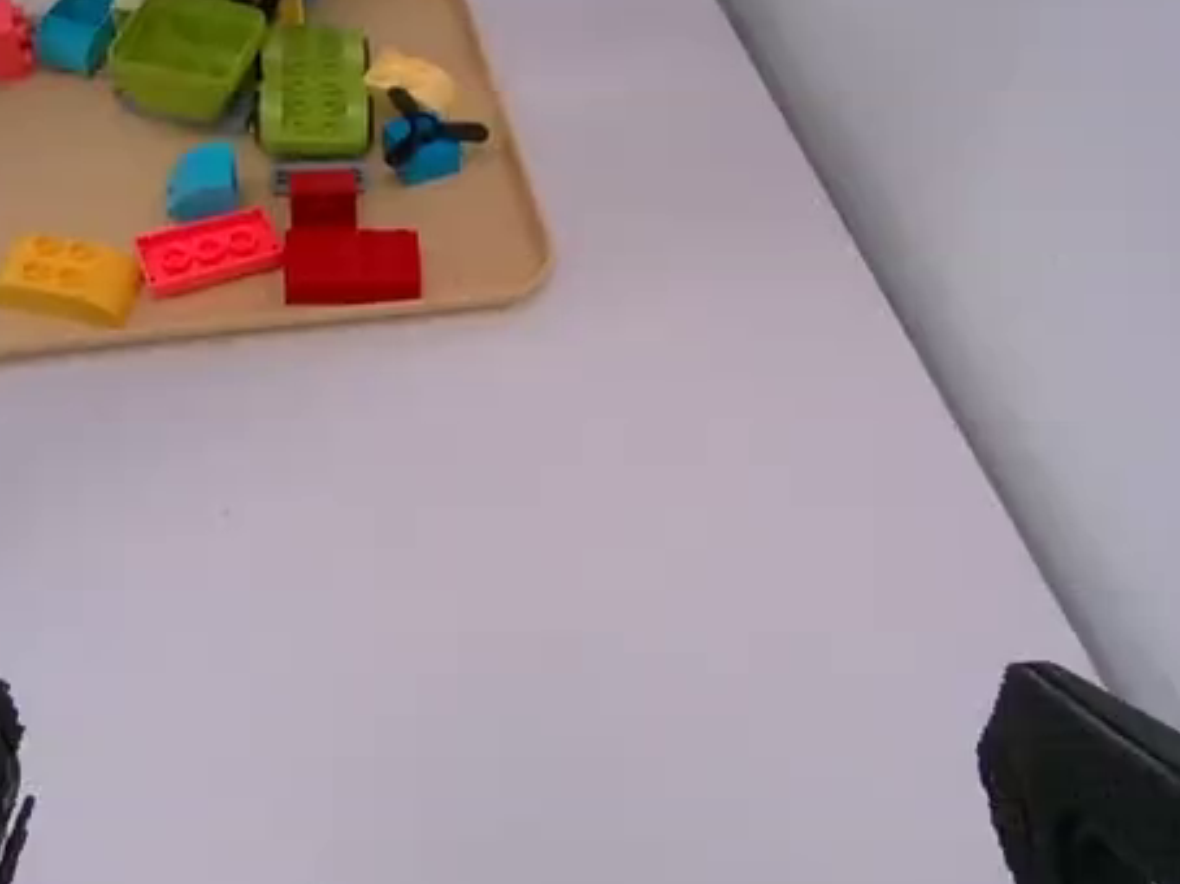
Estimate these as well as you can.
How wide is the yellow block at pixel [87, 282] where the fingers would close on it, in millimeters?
~35 millimeters

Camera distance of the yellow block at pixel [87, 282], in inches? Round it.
~18 inches

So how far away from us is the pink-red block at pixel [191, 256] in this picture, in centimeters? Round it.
~48 centimeters

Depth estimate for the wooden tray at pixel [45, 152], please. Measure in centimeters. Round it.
~52 centimeters

